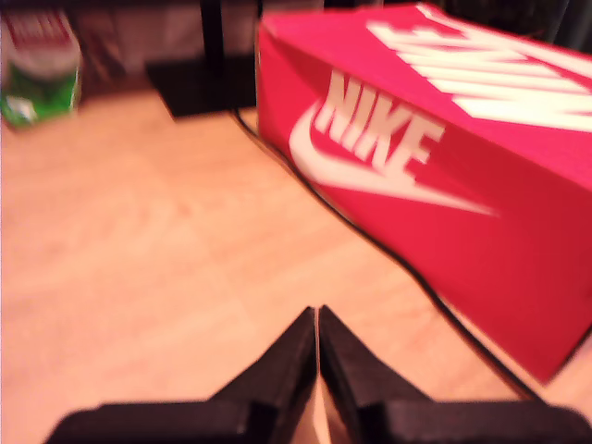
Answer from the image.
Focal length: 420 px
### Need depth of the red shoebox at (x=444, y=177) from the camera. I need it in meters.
0.248 m.

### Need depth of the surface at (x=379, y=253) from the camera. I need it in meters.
0.309 m.

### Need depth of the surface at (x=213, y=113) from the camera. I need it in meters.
0.477 m.

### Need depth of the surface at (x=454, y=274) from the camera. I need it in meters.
0.262 m.

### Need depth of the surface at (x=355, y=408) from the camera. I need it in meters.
0.076 m.

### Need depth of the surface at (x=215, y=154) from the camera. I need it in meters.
0.411 m.

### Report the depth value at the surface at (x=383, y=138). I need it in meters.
0.285 m.

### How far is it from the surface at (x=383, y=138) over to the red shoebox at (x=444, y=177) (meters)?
0.057 m.

